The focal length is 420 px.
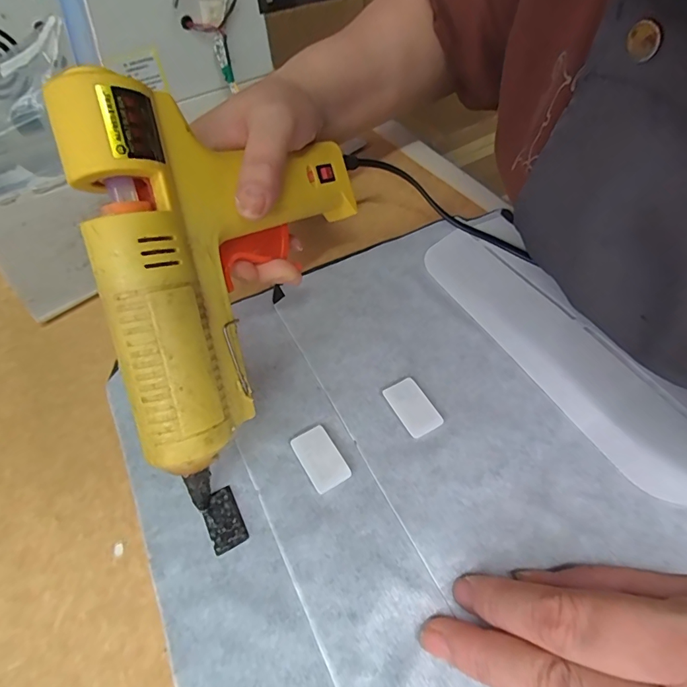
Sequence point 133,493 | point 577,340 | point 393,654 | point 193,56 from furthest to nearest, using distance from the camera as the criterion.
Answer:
point 193,56 > point 577,340 > point 133,493 > point 393,654

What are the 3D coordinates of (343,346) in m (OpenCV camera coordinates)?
(0.000, 0.002, 0.257)

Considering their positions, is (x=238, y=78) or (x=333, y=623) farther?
(x=238, y=78)

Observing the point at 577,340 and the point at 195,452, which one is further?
the point at 577,340

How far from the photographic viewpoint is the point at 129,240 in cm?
16.4

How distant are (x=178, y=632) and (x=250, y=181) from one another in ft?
0.653

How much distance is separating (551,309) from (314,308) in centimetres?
15.0

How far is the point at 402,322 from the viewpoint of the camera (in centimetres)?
26.6

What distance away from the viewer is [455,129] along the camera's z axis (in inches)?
24.39

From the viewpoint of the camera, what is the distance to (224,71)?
0.564m

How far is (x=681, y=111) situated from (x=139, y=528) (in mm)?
303

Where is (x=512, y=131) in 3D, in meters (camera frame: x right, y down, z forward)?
(0.105, -0.132, 0.262)

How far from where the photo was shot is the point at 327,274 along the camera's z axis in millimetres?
295

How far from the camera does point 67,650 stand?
0.175 meters

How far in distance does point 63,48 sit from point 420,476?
18.48 inches

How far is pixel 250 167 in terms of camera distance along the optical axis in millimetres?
202

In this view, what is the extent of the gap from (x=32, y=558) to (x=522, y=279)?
315mm

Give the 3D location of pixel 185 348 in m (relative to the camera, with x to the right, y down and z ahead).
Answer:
(-0.066, 0.002, 0.176)

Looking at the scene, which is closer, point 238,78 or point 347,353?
point 347,353

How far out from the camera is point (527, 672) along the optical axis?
0.140m

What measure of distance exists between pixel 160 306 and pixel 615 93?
224 mm

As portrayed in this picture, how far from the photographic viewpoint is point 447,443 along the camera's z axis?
0.706 ft

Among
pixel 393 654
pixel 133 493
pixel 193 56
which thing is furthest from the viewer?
pixel 193 56
